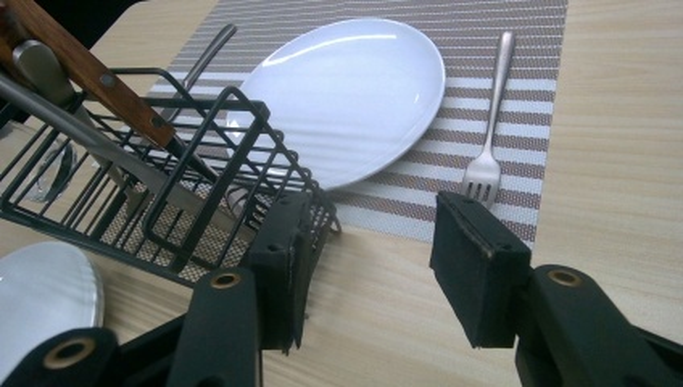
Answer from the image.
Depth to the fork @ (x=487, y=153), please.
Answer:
246 mm.
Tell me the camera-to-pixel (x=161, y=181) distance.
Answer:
175 mm.
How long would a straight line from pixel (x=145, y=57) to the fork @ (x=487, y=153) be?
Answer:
481 mm.
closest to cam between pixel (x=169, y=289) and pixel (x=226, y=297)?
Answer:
Pixel (x=226, y=297).
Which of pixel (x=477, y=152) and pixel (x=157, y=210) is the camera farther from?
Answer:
Pixel (x=477, y=152).
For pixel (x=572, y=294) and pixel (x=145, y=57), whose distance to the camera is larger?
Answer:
Pixel (x=145, y=57).
